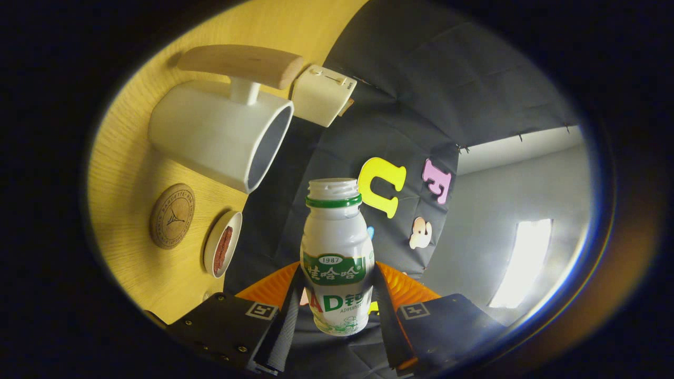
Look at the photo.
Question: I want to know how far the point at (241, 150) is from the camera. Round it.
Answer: 7 centimeters.

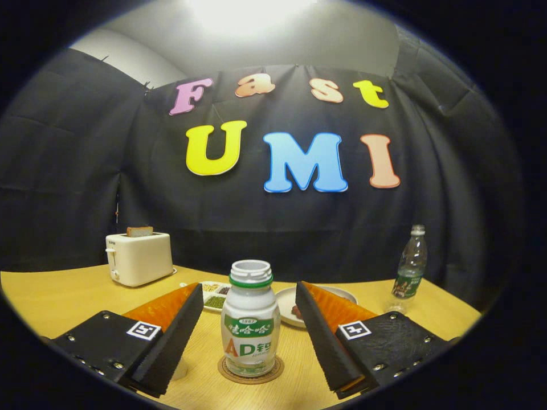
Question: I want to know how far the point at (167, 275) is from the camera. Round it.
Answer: 51 centimeters.

